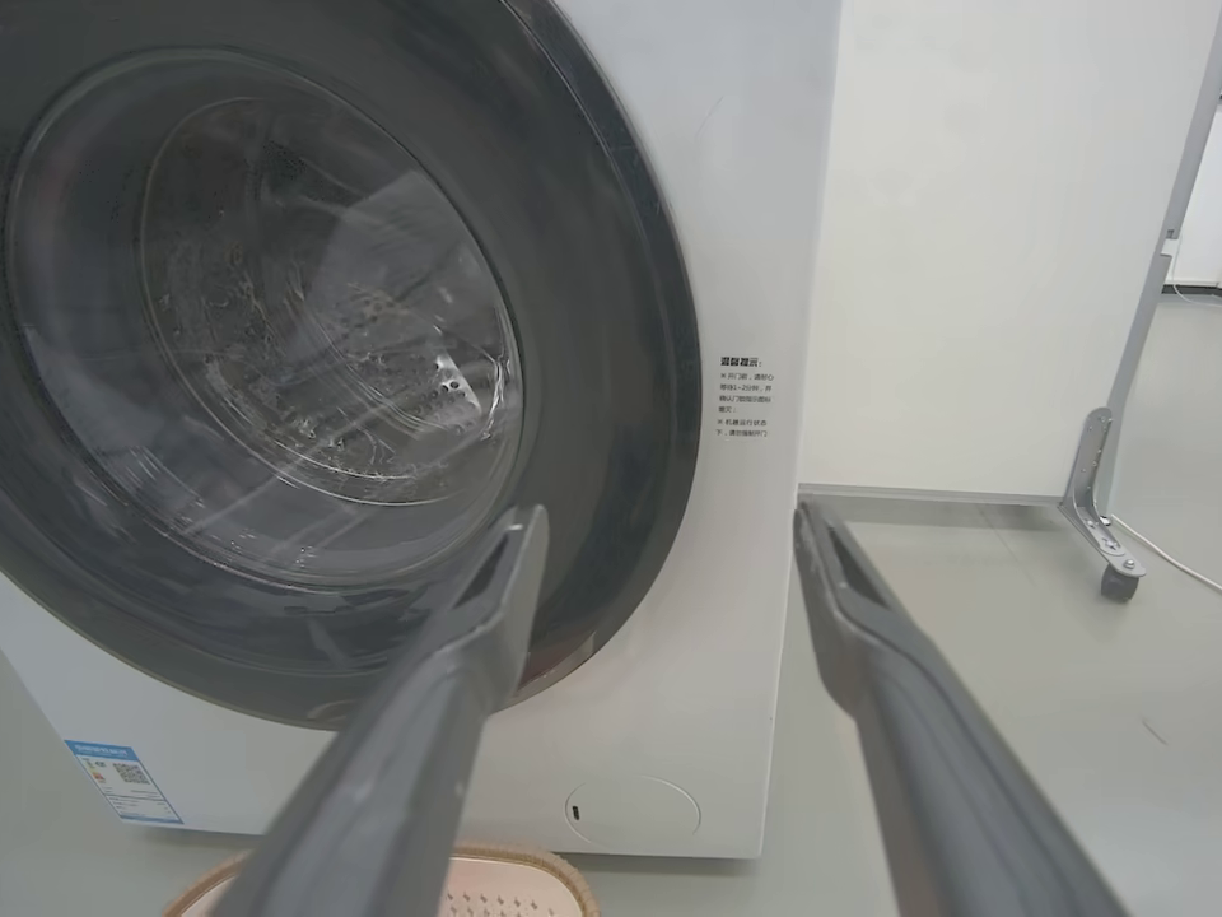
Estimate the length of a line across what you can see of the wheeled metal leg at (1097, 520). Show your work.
True size ≈ 26.5 cm
Endpoints: (1080, 437), (1114, 599)
Apparent size = √((1114 − 1080)² + (599 − 437)²) = 166 px
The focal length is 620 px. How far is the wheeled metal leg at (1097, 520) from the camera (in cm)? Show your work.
Depth = focal length × true size / apparent size = 620 × 26.5 / 166 = 99.0 cm
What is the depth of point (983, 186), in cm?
84.3
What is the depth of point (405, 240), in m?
0.352
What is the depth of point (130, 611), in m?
0.407
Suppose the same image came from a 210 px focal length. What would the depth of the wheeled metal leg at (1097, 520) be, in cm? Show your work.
Depth = focal length × true size / apparent size = 210 × 26.5 / 166 = 33.5 cm
